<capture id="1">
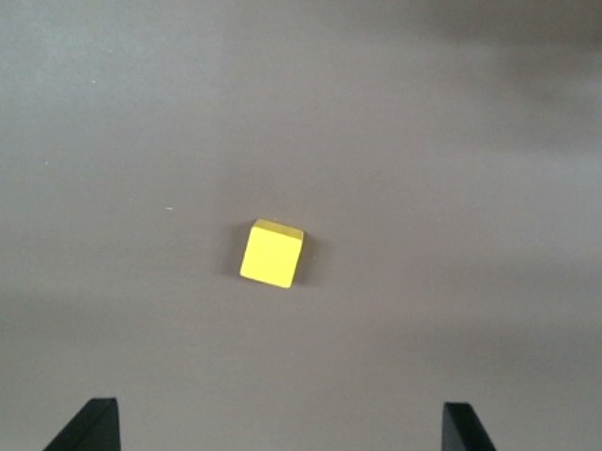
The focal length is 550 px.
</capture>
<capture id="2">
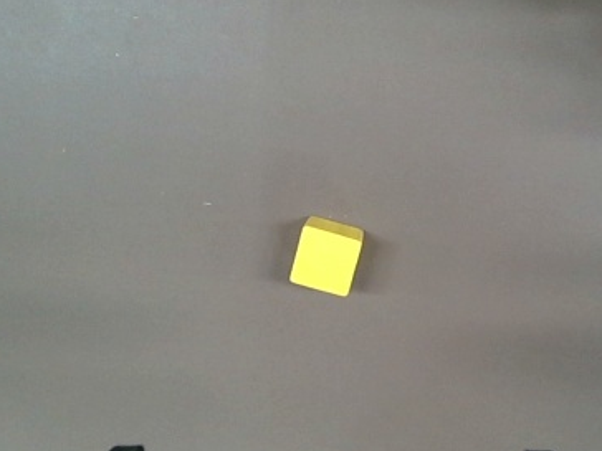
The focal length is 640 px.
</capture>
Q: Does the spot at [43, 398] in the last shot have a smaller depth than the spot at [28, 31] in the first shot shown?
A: no
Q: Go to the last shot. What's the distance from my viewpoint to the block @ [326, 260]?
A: 20.5 inches
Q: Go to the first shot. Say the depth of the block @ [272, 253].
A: 20.4 inches
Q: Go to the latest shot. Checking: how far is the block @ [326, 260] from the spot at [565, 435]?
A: 11.4 inches
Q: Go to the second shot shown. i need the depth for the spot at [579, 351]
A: 21.9 inches
